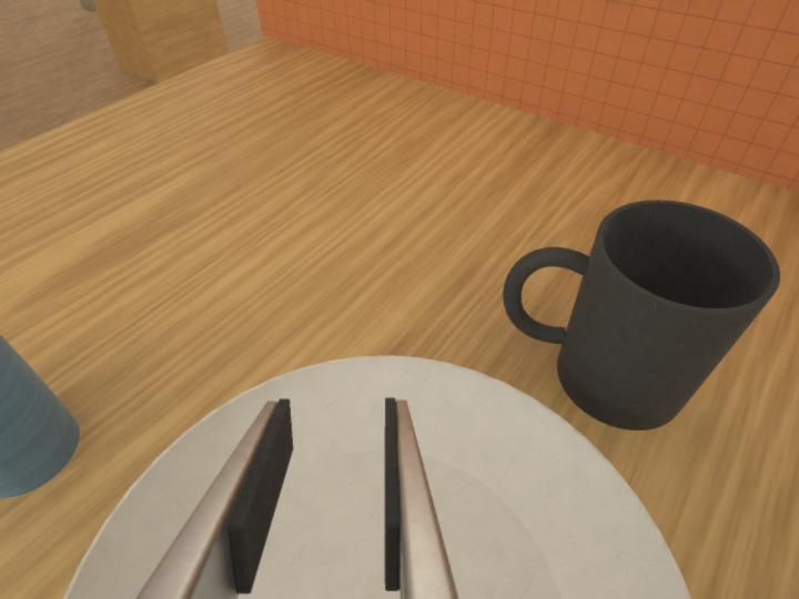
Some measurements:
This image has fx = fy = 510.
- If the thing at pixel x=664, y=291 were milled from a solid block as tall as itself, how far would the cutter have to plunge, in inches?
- 4 in
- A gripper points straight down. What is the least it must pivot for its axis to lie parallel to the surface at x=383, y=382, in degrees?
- 52 deg
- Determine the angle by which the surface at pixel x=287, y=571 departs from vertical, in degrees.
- 90 deg
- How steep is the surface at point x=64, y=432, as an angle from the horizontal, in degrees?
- 87 deg
